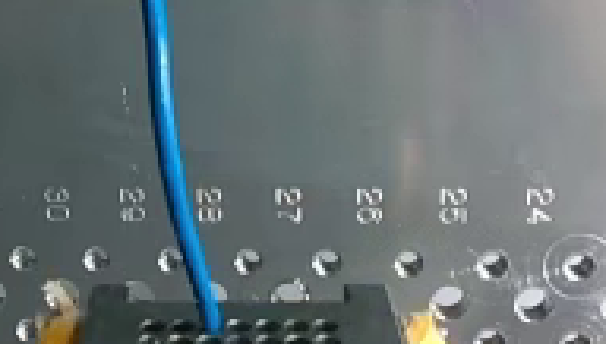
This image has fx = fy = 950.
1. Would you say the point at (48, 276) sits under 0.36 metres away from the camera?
yes
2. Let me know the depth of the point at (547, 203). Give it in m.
Maybe 0.233 metres.
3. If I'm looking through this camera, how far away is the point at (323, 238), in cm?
Around 23.8 centimetres.
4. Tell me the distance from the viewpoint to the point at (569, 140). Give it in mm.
I'd estimate 230 millimetres.
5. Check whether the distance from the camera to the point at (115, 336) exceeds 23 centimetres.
no
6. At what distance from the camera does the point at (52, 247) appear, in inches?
The depth is 9.6 inches.
